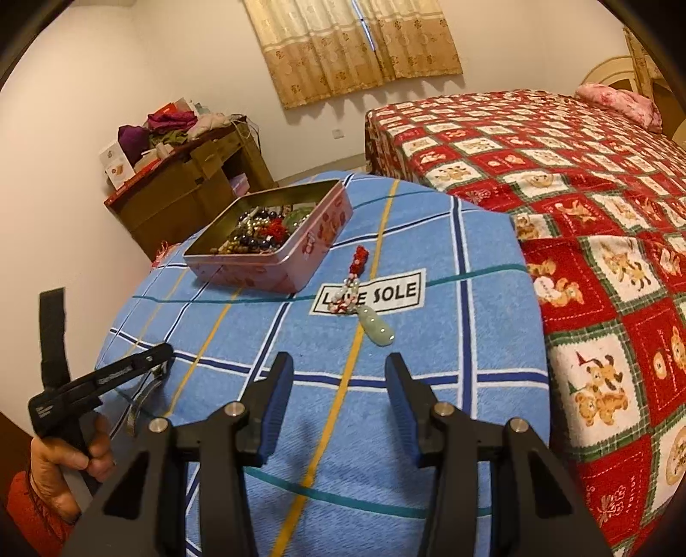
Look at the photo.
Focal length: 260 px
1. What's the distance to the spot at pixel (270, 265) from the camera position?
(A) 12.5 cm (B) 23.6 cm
B
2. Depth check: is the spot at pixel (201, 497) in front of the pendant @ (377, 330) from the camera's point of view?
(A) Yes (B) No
A
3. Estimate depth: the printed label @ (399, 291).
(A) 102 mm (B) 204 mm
B
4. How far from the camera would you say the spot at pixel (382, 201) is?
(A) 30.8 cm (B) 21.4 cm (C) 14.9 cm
A
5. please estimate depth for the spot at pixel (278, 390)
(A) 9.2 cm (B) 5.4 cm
A
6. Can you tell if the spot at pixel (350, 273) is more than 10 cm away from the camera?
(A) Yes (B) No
A
